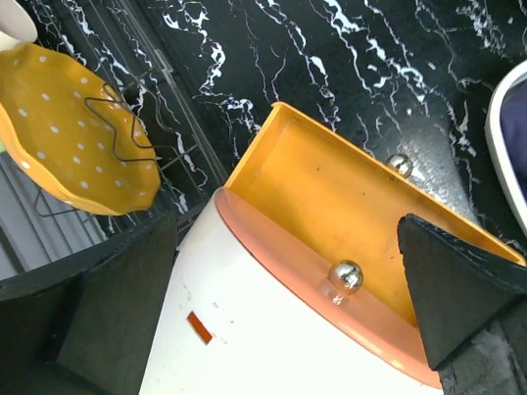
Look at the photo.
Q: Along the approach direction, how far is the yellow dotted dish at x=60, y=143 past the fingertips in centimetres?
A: 16.5 centimeters
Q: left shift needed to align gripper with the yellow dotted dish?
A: yes
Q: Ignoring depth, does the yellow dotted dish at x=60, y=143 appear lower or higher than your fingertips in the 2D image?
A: higher
